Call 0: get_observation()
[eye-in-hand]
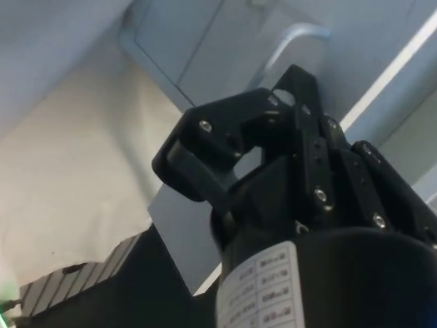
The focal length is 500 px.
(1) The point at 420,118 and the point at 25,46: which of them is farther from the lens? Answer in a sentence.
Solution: Given the point at 420,118 and the point at 25,46, the farther one from the lens is the point at 25,46.
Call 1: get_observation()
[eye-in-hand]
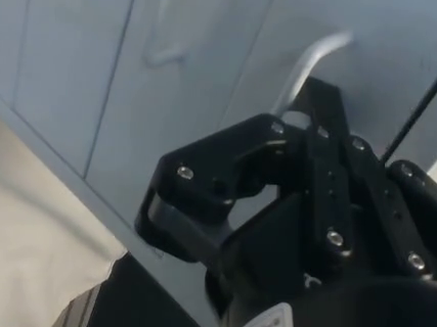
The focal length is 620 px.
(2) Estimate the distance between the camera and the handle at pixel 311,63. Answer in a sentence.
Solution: The depth of the handle at pixel 311,63 is 0.24 m.
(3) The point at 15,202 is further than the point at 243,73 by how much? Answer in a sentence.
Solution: The distance from the camera to the point at 15,202 exceeds that to the point at 243,73 by 0.39 m.
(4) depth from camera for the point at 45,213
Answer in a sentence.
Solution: The point at 45,213 is at a depth of 0.73 m.
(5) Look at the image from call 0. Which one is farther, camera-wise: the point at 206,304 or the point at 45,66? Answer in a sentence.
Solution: From the camera's viewpoint, the farther of the point at 206,304 and the point at 45,66 is the point at 206,304.
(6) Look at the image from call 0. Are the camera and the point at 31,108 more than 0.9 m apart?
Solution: no
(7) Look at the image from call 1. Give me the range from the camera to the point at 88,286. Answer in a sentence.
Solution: Relative to the camera, the point at 88,286 sits at a depth of 0.97 m.
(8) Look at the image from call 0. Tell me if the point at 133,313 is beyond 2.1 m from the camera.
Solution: no
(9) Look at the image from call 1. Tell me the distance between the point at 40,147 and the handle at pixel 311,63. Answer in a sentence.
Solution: Measured in 3D, the distance from the point at 40,147 to the handle at pixel 311,63 is 0.25 m.
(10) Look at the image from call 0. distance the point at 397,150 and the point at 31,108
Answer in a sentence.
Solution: The point at 31,108 lies at a distance from the point at 397,150 of about 0.35 m.
